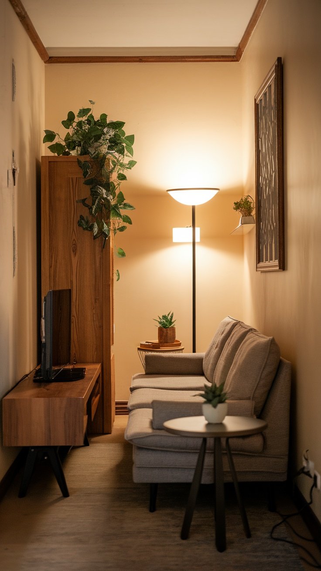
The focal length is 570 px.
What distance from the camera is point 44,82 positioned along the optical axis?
5.23 metres

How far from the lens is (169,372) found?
462 cm

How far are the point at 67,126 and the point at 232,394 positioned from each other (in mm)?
2658

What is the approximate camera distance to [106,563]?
2.51 m

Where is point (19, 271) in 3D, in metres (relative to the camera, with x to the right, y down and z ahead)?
(-0.98, -0.09, 3.92)

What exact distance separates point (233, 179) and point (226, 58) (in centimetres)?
110

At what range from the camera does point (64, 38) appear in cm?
489

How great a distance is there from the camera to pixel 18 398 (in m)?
3.27

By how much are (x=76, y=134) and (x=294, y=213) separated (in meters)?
2.05

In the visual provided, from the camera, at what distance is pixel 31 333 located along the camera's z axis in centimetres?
430

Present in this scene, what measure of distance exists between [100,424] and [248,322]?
1.55m

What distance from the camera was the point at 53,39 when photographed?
4902 millimetres

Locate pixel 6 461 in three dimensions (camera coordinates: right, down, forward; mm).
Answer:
(-946, 1082, 3480)

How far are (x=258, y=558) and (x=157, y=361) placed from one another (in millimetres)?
2224

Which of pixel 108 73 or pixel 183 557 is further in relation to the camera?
pixel 108 73

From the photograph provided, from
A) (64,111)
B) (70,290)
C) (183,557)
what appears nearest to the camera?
(183,557)

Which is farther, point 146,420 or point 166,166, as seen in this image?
point 166,166

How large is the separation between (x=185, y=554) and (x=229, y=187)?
3.53 m

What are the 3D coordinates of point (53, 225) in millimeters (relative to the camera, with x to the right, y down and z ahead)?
(-842, -477, 4480)

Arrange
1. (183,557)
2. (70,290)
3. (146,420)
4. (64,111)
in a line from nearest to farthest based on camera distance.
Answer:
(183,557), (146,420), (70,290), (64,111)

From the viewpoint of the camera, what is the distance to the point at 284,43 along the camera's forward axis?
3.45m

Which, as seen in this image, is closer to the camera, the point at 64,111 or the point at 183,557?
the point at 183,557

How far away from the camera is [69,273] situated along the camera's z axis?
176 inches
